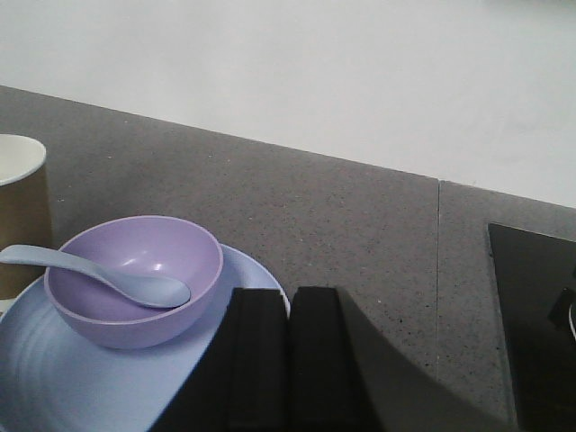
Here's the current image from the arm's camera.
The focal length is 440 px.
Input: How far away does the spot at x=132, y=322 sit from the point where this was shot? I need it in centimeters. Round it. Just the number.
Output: 31
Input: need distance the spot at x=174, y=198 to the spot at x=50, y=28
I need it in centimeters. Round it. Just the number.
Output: 41
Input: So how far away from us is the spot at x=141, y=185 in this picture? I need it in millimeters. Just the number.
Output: 576
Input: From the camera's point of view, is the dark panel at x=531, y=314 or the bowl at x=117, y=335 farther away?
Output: dark panel
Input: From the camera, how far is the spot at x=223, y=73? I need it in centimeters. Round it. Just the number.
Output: 69
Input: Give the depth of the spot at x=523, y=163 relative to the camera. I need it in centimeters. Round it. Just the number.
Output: 62
